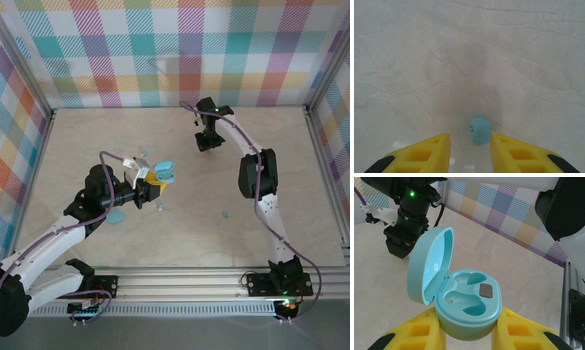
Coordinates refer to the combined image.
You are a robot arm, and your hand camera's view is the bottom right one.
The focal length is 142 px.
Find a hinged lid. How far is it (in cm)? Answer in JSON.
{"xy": [428, 272], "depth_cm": 9.2}
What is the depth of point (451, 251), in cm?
11.2
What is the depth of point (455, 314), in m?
0.07
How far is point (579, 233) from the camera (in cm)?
24.7
